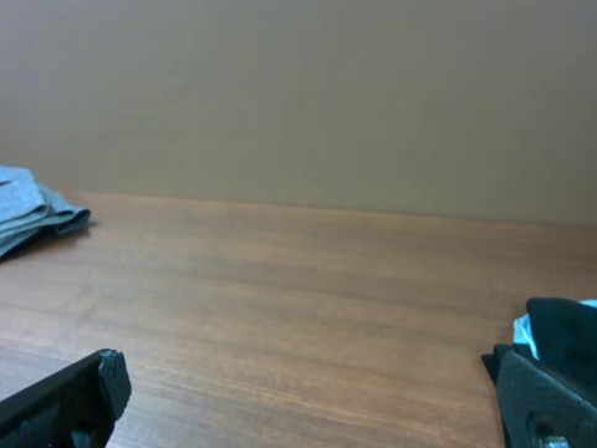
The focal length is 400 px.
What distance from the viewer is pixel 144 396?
33.0cm

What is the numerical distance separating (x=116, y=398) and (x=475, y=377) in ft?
1.005

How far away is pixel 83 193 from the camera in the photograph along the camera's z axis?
79.5cm

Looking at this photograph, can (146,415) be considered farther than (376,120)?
No

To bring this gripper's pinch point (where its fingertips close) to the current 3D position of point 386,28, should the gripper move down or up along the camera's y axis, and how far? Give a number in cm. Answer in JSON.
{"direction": "up", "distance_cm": 28.7}

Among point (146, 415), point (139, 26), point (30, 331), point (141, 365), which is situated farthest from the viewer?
point (139, 26)

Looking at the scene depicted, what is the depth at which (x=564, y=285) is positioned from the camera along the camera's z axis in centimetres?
42.3

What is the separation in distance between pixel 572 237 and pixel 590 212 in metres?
0.052

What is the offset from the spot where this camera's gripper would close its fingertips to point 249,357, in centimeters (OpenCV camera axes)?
(-4.7, 8.5, 26.7)

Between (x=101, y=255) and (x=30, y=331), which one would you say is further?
(x=101, y=255)

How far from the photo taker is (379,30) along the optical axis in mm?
516

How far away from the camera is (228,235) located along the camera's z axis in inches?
23.05

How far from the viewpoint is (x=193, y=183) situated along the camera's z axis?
2.351ft

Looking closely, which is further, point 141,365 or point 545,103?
point 545,103

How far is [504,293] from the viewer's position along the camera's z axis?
41.9 centimetres

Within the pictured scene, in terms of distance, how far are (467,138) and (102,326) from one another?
1.636 feet

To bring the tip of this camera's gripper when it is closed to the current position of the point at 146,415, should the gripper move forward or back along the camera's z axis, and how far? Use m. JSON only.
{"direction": "forward", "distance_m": 0.218}

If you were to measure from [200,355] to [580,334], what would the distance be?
32.4cm

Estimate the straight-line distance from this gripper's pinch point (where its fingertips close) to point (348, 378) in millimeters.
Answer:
257

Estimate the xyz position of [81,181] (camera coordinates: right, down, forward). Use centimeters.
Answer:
(-42.0, -8.4, 79.6)

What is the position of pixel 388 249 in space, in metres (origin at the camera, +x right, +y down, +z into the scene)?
(0.118, 0.033, 0.522)

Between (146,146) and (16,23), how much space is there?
0.285 meters

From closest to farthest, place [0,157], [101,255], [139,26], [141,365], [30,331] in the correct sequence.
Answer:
[141,365] < [30,331] < [101,255] < [139,26] < [0,157]

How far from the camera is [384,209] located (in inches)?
24.65

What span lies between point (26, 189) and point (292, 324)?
46.5 centimetres

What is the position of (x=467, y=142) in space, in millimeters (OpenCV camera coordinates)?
(232, -112, 543)

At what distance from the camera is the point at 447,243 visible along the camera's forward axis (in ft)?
1.723
